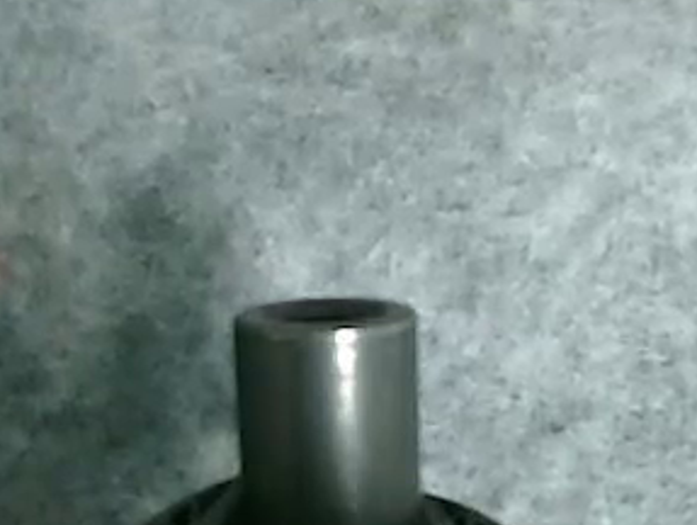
Need to know the nearer one: the spot at (445, 416) or the black sleeve at pixel (326, 433).
the black sleeve at pixel (326, 433)
Is it the case that the spot at (173, 431) is closer to the camera than the spot at (377, 443)? Write 1 for yes and 0 for no.
0
Check: the spot at (78, 334) nearer than 35 centimetres to camera? Write 1 for yes and 0 for no.
1
Is the spot at (654, 273) less than 7.6 centimetres from the camera? Write 1 for yes and 0 for no.
0
Find the distance between the spot at (656, 373) and the camera.
approx. 17.4 centimetres
Tell me the distance from the viewpoint to the spot at (479, 426).
approx. 16.7 centimetres
Any idea how far the spot at (656, 373) is from the black sleeve at pixel (326, 433)?
approx. 8.1 centimetres
Q: distance between the spot at (479, 426) and the spot at (78, 334)?
approx. 6.1 centimetres
